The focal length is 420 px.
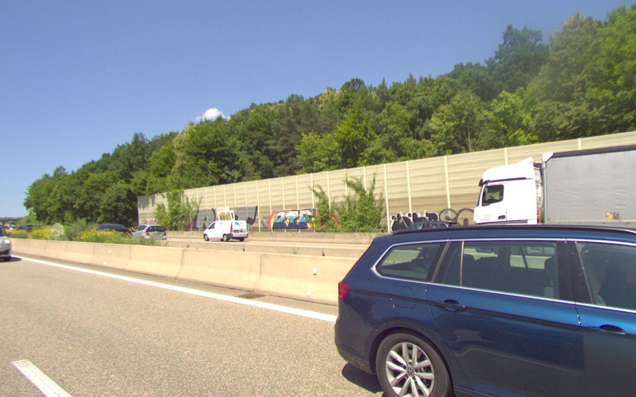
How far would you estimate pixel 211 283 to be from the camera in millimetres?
10047

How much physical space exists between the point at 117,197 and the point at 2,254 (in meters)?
59.7

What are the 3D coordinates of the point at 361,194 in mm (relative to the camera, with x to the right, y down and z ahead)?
(3446, -267, 32560)

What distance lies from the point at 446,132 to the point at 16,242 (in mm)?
32295

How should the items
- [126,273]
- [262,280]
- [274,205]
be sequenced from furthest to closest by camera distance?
1. [274,205]
2. [126,273]
3. [262,280]

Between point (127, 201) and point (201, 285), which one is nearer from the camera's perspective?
point (201, 285)

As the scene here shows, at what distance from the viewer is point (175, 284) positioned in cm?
1087

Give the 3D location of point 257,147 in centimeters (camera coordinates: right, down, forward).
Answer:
(-1063, -864, 7485)

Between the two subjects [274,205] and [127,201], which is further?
[127,201]

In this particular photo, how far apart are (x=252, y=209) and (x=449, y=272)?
129ft

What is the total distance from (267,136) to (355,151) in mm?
31246

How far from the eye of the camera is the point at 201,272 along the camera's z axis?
10.7 metres

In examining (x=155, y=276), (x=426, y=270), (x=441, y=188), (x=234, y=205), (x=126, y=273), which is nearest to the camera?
(x=426, y=270)

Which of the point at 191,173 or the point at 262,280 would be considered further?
the point at 191,173

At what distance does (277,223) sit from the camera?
4019cm

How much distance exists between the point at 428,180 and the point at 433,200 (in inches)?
54.0

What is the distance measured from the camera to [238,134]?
249ft

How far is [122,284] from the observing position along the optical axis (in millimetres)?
11066

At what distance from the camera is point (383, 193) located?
31204mm

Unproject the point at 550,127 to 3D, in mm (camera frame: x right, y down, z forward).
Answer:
(16179, -4792, 28248)

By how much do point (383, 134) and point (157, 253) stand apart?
114ft

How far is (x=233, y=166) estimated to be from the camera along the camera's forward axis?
57216mm

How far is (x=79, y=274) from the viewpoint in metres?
13.8
